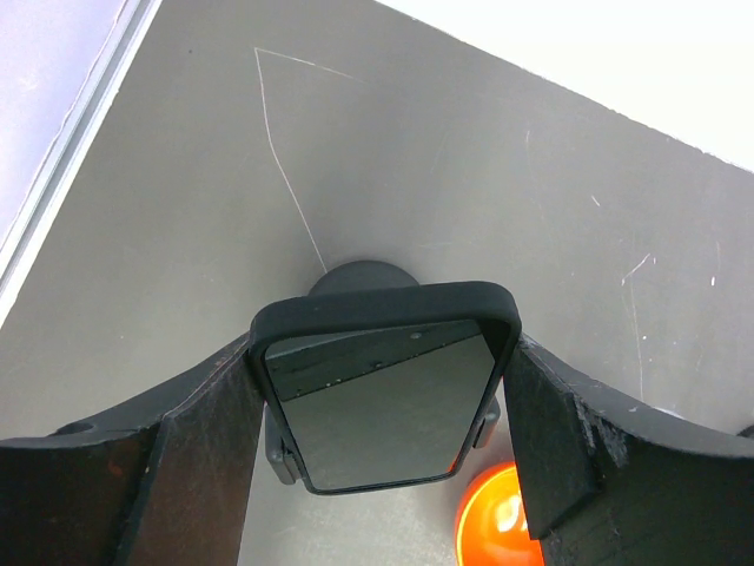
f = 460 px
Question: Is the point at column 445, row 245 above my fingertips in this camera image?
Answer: yes

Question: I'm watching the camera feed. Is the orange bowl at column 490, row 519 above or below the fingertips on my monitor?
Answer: below

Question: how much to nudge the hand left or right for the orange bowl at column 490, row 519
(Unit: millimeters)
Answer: right: 83mm

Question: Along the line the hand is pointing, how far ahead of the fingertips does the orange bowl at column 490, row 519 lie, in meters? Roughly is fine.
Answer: about 0.01m

